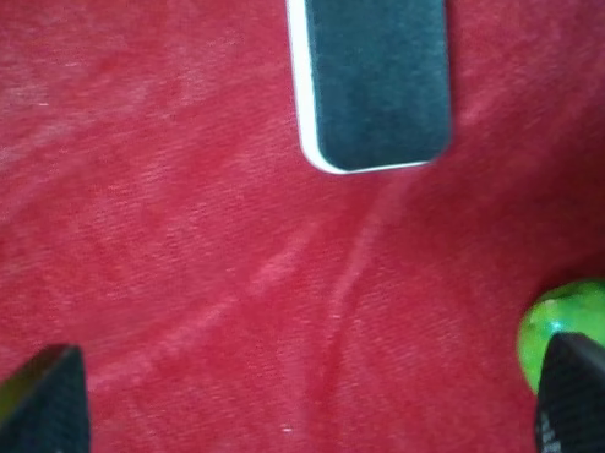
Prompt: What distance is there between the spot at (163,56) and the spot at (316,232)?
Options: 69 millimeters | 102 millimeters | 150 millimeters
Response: 102 millimeters

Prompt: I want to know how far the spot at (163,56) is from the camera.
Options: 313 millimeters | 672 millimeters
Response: 313 millimeters

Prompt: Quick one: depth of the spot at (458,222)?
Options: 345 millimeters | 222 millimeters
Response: 345 millimeters

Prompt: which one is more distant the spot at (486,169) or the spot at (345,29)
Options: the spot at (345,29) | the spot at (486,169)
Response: the spot at (486,169)

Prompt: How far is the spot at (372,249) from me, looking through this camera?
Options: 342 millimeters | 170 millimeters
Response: 342 millimeters

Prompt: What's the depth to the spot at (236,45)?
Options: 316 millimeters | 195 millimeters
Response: 316 millimeters

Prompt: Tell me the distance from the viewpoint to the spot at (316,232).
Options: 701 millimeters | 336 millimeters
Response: 336 millimeters

